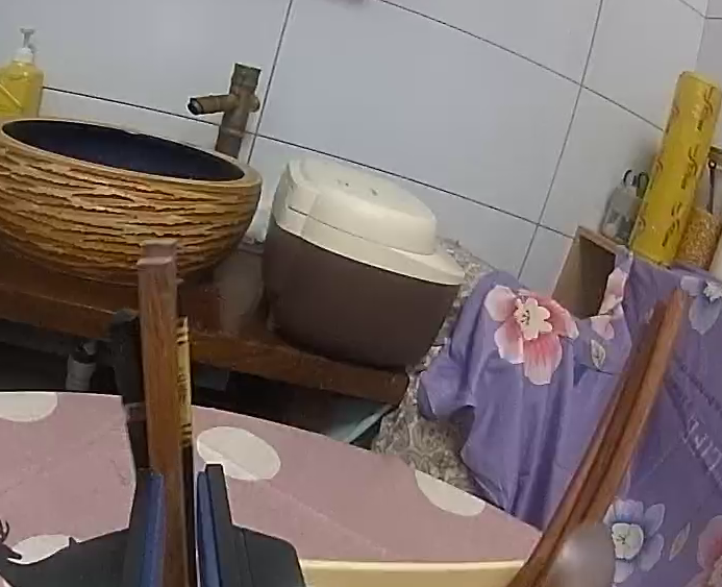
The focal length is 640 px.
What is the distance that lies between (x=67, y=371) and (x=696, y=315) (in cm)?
102.7

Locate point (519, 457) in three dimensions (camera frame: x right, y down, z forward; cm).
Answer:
(20.3, 19.5, 75.9)

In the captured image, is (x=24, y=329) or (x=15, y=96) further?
(x=24, y=329)

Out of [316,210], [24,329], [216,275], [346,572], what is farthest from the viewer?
[24,329]

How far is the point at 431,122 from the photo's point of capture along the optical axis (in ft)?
3.77

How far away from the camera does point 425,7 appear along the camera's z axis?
107.1 cm

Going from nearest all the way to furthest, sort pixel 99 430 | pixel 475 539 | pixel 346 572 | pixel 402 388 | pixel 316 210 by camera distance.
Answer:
pixel 346 572 → pixel 99 430 → pixel 475 539 → pixel 316 210 → pixel 402 388

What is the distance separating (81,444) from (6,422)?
0.195ft

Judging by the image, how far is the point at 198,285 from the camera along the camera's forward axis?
2.647 ft

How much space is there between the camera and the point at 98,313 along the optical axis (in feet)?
2.10

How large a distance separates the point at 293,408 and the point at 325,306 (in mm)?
155

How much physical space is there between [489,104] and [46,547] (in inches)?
42.29

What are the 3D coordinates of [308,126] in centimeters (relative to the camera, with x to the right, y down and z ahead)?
(-8.3, -29.1, 109.5)

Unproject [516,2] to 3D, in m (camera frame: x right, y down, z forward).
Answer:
(0.324, -0.539, 1.106)

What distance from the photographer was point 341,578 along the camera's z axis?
176 mm

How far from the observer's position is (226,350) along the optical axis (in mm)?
692

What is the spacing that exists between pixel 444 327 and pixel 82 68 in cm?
71.7

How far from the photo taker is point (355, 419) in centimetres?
79.2

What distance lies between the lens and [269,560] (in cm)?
8.7

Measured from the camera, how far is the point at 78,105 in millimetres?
976

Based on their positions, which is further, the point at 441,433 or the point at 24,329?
the point at 24,329

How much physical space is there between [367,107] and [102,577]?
1097 mm
